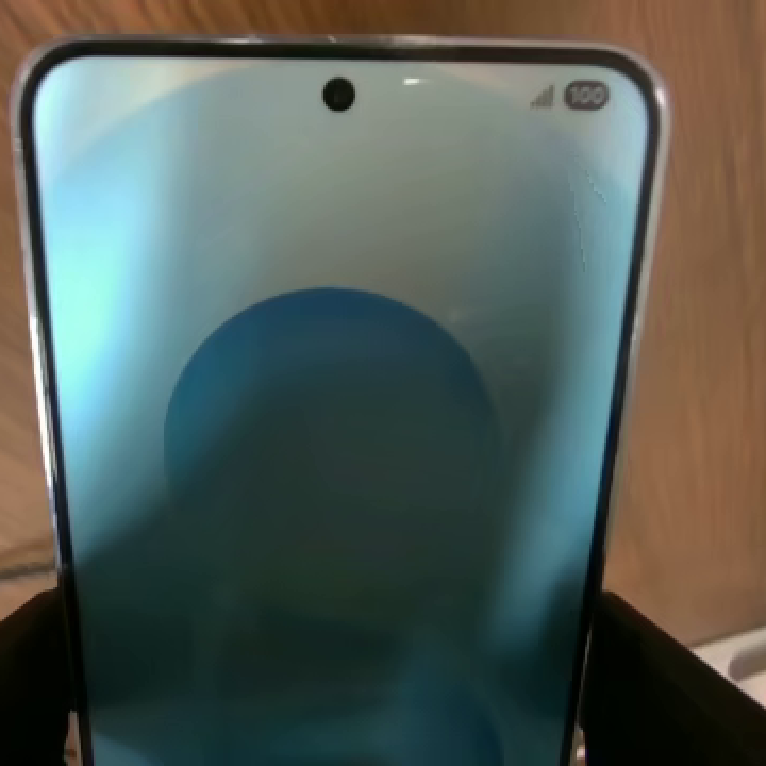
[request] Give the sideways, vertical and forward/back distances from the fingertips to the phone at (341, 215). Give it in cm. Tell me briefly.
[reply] 0.2 cm to the right, 5.7 cm up and 0.2 cm back, gripper frame.
